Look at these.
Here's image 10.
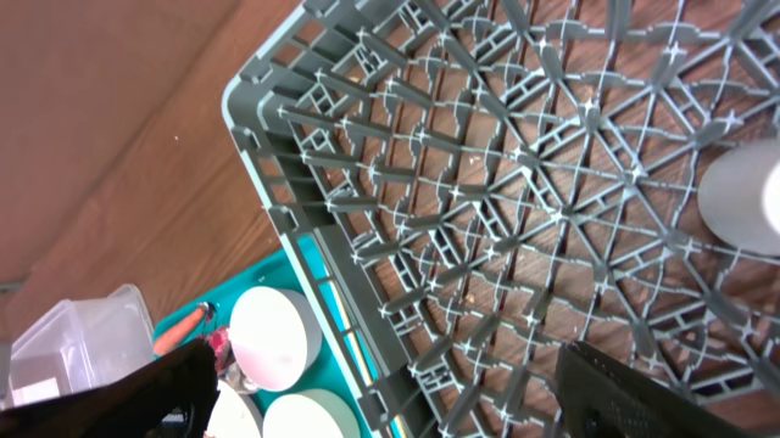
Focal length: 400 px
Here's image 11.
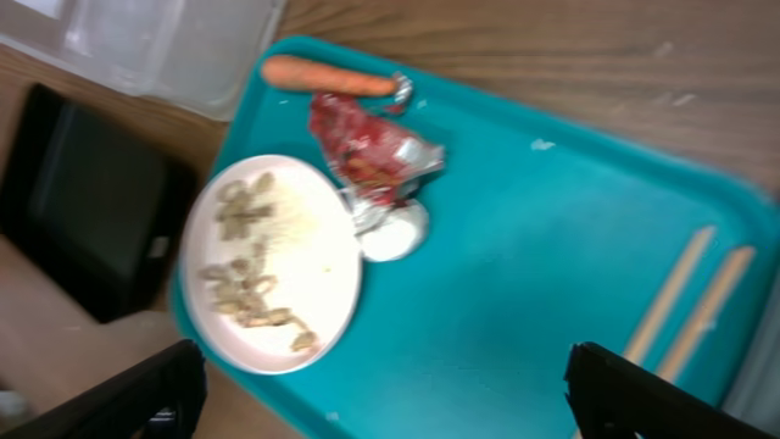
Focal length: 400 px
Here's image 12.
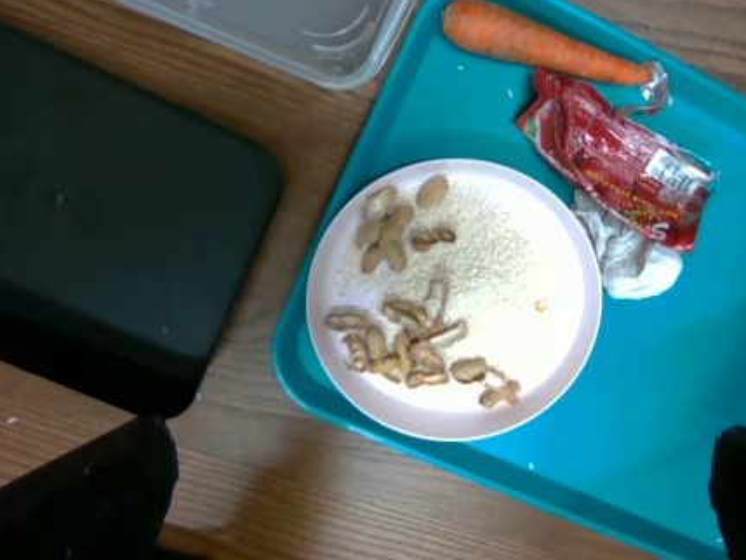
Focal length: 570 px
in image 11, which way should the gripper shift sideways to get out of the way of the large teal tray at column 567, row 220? left
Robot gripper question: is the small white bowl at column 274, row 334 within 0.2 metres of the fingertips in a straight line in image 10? no
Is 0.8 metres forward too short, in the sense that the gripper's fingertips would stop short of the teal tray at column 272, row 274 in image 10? no
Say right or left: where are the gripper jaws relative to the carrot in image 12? left
